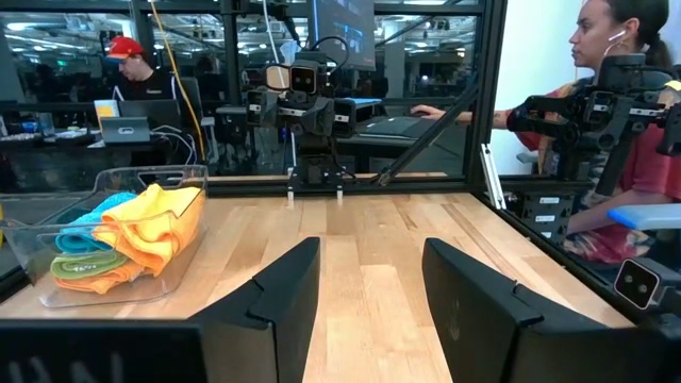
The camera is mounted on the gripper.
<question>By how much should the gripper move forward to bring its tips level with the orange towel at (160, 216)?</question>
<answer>0.268 meters</answer>
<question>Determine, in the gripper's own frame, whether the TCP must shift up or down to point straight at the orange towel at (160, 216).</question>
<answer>down</answer>
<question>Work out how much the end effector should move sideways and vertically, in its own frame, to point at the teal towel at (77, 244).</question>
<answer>left 0.317 meters, down 0.131 meters</answer>
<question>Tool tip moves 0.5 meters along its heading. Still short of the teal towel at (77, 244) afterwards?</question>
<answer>no</answer>
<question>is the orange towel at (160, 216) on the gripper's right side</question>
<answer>no</answer>
